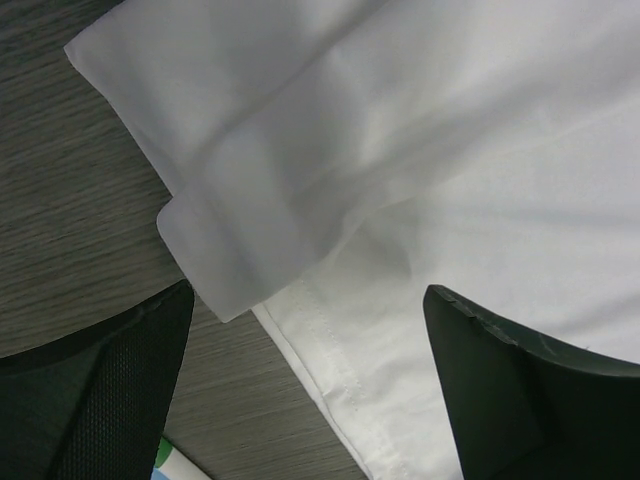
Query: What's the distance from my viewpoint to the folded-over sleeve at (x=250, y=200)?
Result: That's 5.5 inches.
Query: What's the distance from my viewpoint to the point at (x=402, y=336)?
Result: That's 7.1 inches.
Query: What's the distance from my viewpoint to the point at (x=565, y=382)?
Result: That's 2.6 inches.
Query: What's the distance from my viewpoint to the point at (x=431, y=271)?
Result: That's 6.4 inches.
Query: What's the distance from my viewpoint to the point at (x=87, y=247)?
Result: That's 5.8 inches.
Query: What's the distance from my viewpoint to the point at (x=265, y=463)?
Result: That's 8.9 inches.
